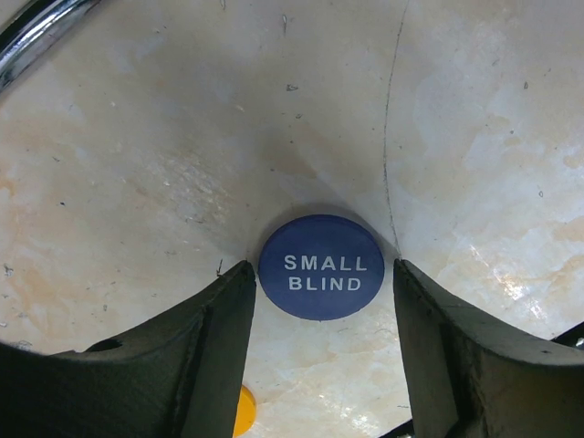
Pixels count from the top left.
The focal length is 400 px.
To reach the yellow BIG BLIND token at <247, 410>, the hand has to go left.
The gap from the gripper tips to the round blue SMALL BLIND token at <320, 268> is around 0.8 cm.
